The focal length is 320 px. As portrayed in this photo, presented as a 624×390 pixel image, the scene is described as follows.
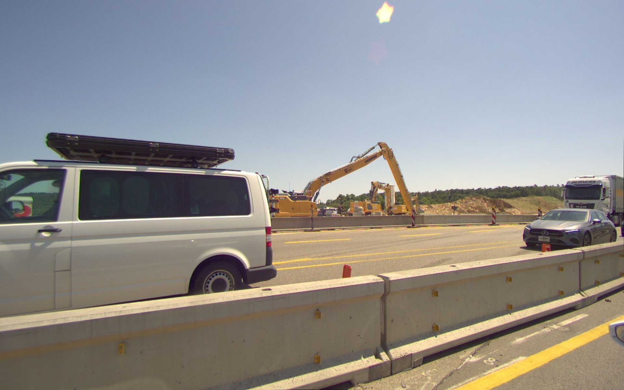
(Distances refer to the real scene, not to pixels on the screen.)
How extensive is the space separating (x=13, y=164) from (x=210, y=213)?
214cm

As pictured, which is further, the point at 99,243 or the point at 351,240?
the point at 351,240

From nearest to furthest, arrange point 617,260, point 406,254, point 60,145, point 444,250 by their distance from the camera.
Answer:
point 60,145, point 617,260, point 406,254, point 444,250

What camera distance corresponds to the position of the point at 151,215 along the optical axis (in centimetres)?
399

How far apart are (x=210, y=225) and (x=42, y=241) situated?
1.77 m

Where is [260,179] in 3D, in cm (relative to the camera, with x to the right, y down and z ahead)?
(-82, -26, 490)

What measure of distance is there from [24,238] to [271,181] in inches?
120

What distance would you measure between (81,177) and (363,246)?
8.25m

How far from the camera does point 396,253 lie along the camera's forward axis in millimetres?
9390

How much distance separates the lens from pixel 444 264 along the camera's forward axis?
7735 millimetres

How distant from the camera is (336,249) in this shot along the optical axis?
10332 millimetres

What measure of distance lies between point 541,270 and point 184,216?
16.0ft

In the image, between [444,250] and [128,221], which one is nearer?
[128,221]

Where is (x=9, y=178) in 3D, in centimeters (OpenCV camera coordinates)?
(-330, -19, 346)

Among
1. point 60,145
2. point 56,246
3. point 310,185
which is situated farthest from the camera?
point 310,185

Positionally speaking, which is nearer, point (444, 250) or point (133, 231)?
point (133, 231)

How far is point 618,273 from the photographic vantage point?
19.7 ft

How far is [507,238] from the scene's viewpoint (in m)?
13.7

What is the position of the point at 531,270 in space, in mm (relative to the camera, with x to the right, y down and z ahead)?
(2888, 929, 4252)

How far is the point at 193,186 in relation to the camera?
4435mm

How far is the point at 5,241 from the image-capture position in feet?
10.7

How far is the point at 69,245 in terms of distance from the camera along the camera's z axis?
11.6 feet

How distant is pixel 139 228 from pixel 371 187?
153 feet
